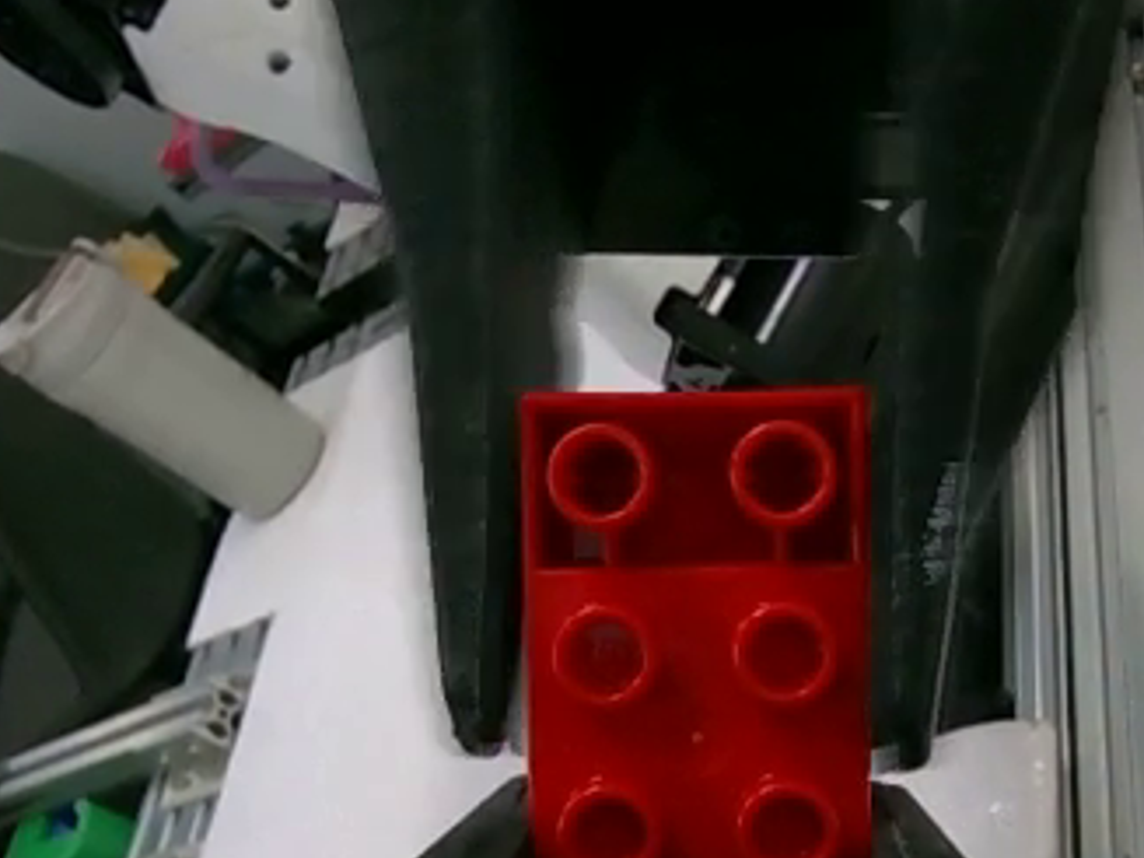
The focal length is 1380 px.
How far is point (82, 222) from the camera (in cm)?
273.5
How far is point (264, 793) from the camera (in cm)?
74.7
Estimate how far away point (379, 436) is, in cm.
87.0
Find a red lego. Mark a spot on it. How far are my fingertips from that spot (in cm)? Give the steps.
Where the fingertips would meet: at (707, 811), depth ~ 14.9 cm
Red lego: at (697, 523), depth ~ 12.6 cm
Forward = object depth - fingertip depth = 12.6 - 14.9 = -2.3 cm
Right of the fingertips ~ 0.0 cm
Down from the fingertips ~ -2.9 cm
Straight-line distance = sqrt(forward**2 + right**2 + down**2) = sqrt((-2.3)**2 + 0.0**2 + (-2.9)**2) = 3.7 cm
